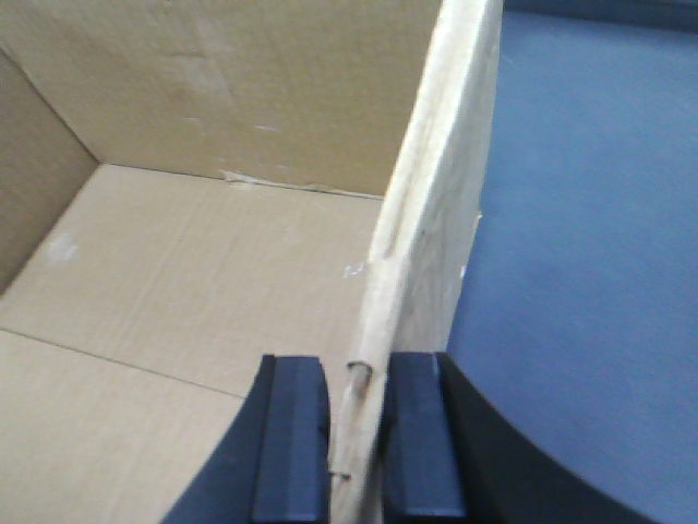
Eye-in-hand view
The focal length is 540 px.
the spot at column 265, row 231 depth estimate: 36.0 centimetres.
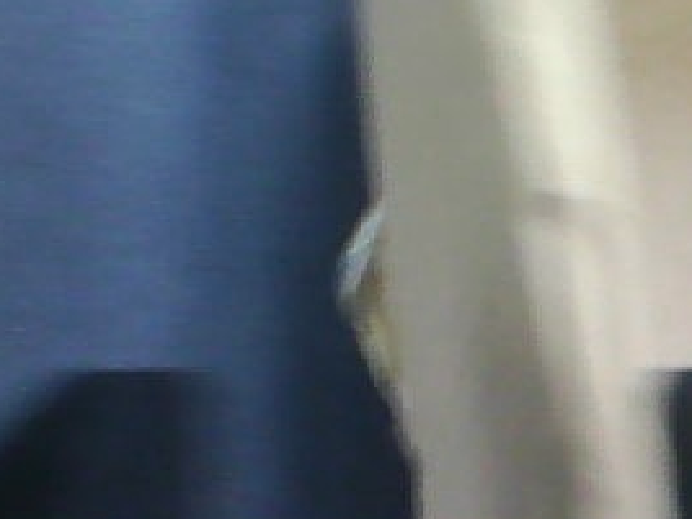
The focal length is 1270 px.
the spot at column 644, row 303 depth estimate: 30.3 centimetres.
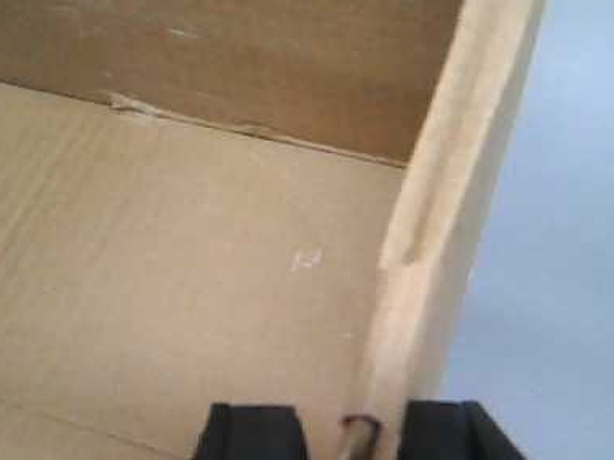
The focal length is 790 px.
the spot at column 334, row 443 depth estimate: 26.3 centimetres.
